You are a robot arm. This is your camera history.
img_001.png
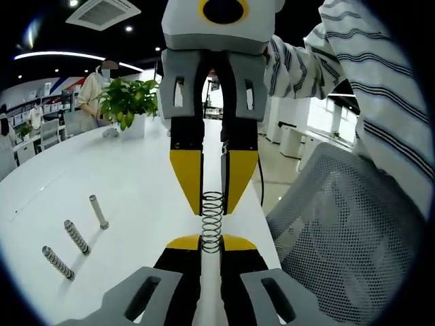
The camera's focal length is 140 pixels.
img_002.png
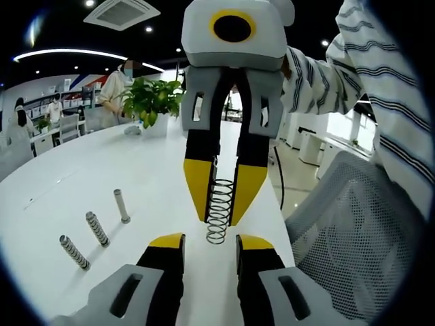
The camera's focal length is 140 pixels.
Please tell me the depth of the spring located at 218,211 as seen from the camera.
104 millimetres
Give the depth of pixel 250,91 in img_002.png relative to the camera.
99 millimetres
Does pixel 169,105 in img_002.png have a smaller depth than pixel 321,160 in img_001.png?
no
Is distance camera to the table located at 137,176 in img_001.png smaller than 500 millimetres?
yes
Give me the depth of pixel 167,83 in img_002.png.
592 millimetres
